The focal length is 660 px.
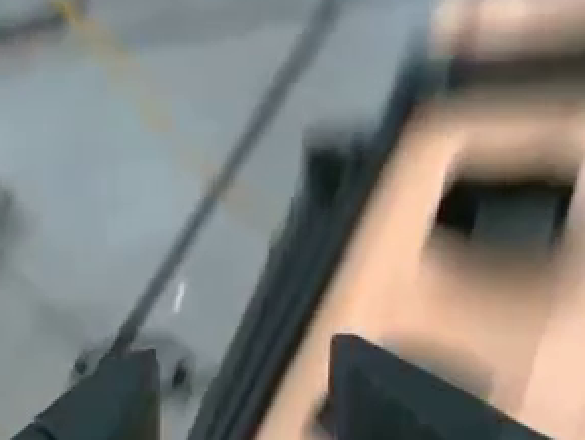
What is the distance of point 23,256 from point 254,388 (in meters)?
2.163

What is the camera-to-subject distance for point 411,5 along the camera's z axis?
2379mm

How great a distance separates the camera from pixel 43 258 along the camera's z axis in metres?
2.309

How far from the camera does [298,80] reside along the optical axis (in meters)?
2.381

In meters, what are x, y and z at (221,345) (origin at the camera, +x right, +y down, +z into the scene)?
(-0.185, 0.322, 1.672)

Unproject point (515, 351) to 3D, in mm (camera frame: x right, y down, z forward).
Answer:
(134, 81, 429)

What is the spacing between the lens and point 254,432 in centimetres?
45.6

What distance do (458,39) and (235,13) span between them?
8.181 ft

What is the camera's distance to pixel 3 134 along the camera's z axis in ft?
10.671

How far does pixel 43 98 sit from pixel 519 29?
10.254ft

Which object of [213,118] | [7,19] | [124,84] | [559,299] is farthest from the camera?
[7,19]

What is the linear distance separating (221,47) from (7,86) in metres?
1.618

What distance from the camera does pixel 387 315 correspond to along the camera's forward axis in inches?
19.07

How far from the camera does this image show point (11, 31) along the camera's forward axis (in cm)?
439.8

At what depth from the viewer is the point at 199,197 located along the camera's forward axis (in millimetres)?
2153

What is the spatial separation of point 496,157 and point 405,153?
3.06 inches

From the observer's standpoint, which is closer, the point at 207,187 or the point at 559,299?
the point at 559,299

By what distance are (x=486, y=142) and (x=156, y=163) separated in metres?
1.978

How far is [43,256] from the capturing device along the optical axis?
232.0cm

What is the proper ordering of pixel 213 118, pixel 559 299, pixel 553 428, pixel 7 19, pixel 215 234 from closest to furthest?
pixel 553 428
pixel 559 299
pixel 215 234
pixel 213 118
pixel 7 19

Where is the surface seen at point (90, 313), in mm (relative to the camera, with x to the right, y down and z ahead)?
(-636, 293, 1985)

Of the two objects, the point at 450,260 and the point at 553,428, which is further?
the point at 450,260

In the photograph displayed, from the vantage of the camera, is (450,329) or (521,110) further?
(521,110)
